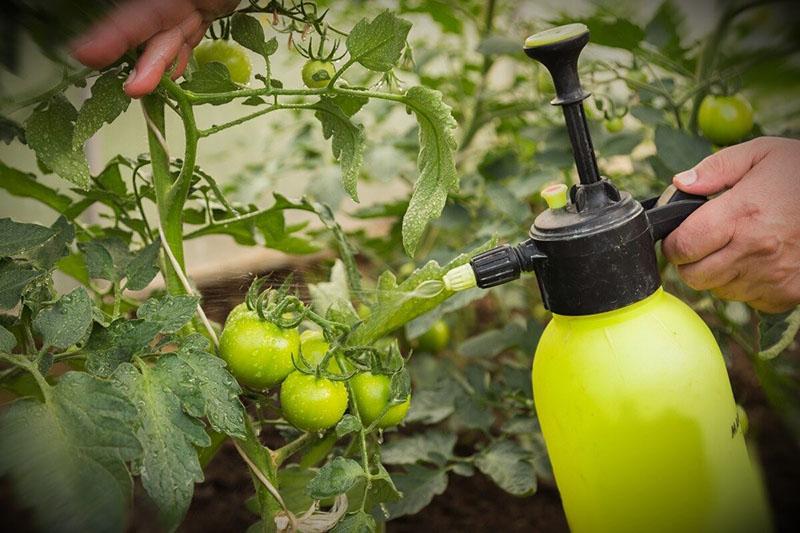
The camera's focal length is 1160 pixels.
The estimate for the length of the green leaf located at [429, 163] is 104 millimeters.
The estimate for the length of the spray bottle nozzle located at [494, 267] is 62 millimeters.
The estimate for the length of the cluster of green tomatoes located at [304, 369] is 122 millimeters.
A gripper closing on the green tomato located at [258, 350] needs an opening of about 48 millimeters.
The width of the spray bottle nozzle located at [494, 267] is 22 millimeters.
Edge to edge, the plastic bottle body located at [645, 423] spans 122 millimeters.
